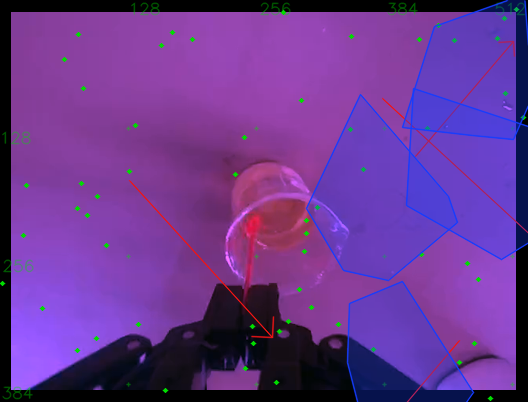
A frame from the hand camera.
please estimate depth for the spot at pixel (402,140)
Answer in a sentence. The spot at pixel (402,140) sits about 27.7cm away.
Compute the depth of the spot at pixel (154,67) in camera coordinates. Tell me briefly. 23.7cm.
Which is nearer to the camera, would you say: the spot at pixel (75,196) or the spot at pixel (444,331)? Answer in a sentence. The spot at pixel (75,196) is closer to the camera.
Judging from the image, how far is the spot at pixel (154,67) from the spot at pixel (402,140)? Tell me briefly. Roughly 22.1cm.
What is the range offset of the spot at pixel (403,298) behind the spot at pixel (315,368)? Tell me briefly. Around 25.7cm deeper.
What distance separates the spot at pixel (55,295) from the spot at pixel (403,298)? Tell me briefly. Straight line: 37.7cm.
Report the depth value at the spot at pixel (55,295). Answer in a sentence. Its depth is about 31.0cm.
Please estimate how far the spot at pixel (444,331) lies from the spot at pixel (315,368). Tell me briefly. ~36.9cm
